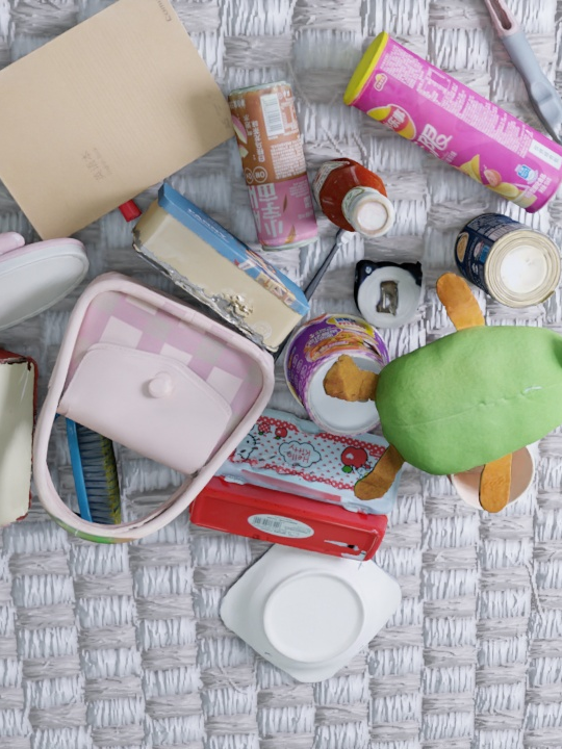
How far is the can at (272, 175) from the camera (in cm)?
87.7
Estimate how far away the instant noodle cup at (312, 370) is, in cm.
92.5
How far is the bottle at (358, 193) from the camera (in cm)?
82.1
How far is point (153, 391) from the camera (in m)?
0.833
